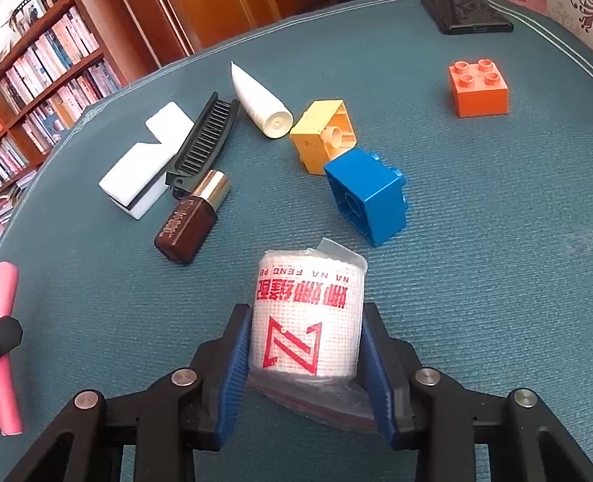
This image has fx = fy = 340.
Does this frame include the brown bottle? yes
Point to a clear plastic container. I can't spot any clear plastic container.
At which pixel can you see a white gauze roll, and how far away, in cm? (308,322), 9 centimeters
